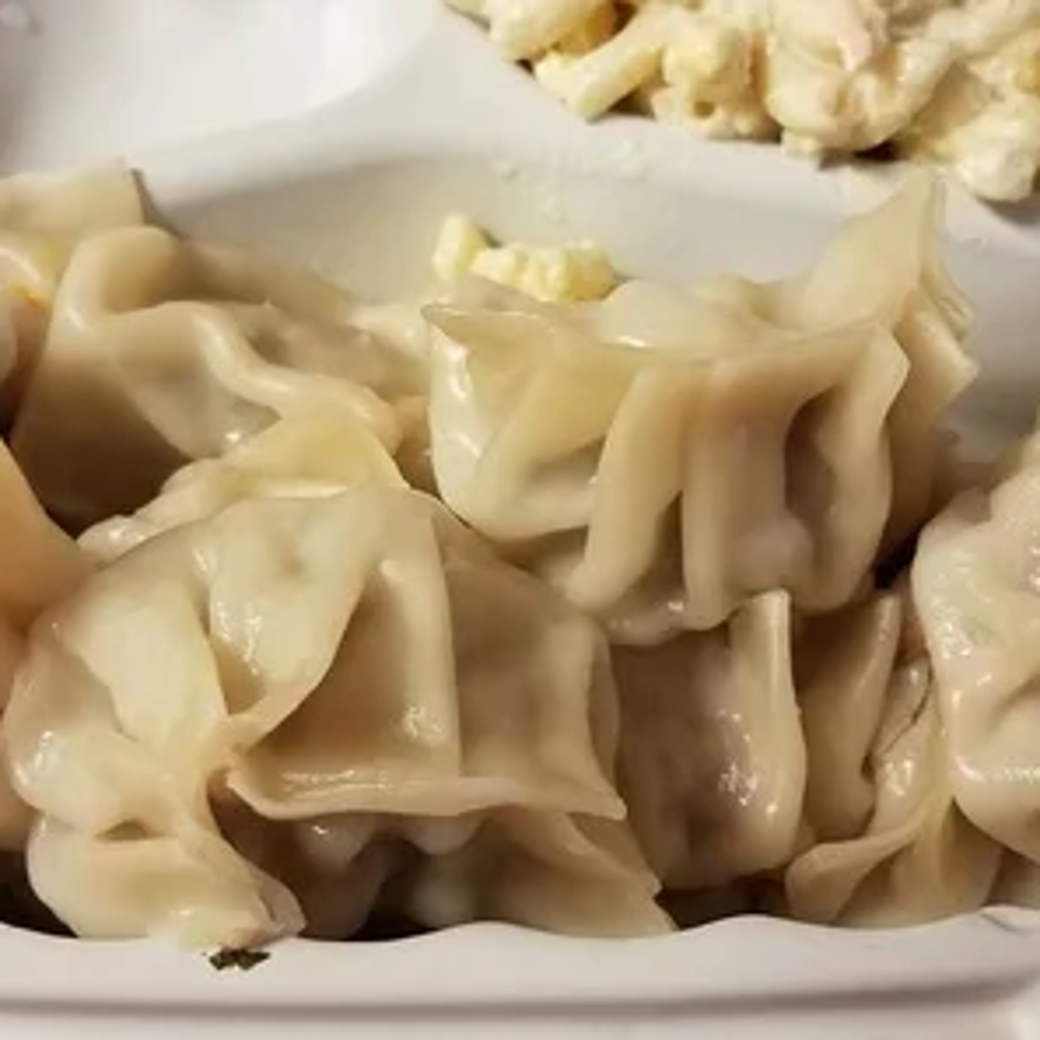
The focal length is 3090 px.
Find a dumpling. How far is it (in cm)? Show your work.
Position in the image: (316, 730)
Edge pixels: (8, 723), (611, 737)
Size in pixels = sqrt((611 - 8)^2 + (737 - 723)^2) = 603 px
Actual size ≈ 6.6 cm
Depth = focal length * actual size / size in pixels = 3090 * 6.6 / 603 = 33.8 cm
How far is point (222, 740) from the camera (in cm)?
32.7
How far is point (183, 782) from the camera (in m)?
0.33
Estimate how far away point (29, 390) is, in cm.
40.1
